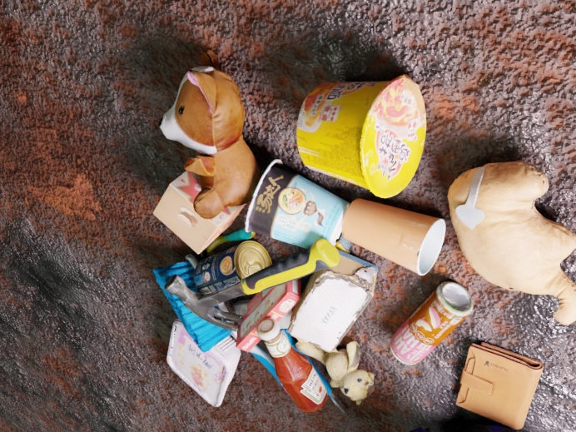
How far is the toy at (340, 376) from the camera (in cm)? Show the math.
Edge pixels: (302, 340), (360, 404)
Actual size ≈ 14.0 cm
Size in pixels = √((360 − 302)² + (404 − 340)²) = 86 px
Focal length ≈ 760 px
Distance = focal length × actual size ÷ size in pixels = 760 × 14.0 ÷ 86 = 123.7 cm
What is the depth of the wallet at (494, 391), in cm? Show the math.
Edge pixels: (461, 372), (533, 396)
Actual size ≈ 11.1 cm
Size in pixels = √((533 − 461)² + (396 − 372)²) = 76 px
Distance = focal length × actual size ÷ size in pixels = 760 × 11.1 ÷ 76 = 111.0 cm
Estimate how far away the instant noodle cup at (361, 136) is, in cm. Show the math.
Edge pixels: (296, 136), (426, 136)
Actual size ≈ 15.5 cm
Size in pixels = 426 − 296 = 130 px
Distance = focal length × actual size ÷ size in pixels = 760 × 15.5 ÷ 130 = 90.6 cm
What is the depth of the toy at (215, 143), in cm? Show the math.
Edge pixels: (185, 72), (241, 204)
Actual size ≈ 19.1 cm
Size in pixels = √((241 − 185)² + (204 − 72)²) = 143 px
Distance = focal length × actual size ÷ size in pixels = 760 × 19.1 ÷ 143 = 101.5 cm
